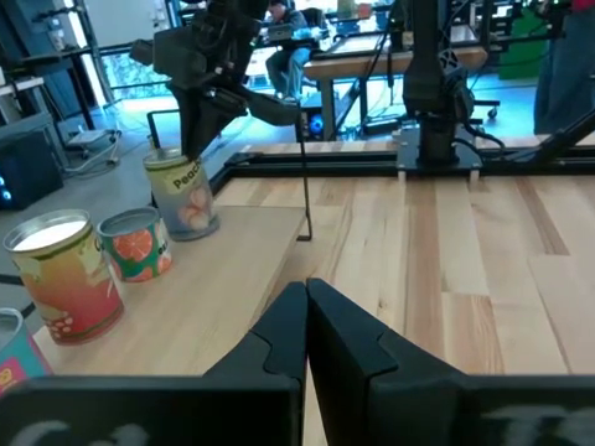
Input: Pixel x=124, y=198: more than 4000 millimetres from the lens or not?
Output: no
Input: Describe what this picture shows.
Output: A robot gripper points over a wooden tabletop with several colourful cans on the left, while another robot arm reaches toward one of them and a person sits in the background.
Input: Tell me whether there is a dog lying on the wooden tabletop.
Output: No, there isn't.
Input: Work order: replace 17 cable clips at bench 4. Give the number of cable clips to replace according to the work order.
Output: The work order calls for replacing 17 cable clips.
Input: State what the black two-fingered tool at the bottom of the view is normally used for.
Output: Gripping and picking up objects.
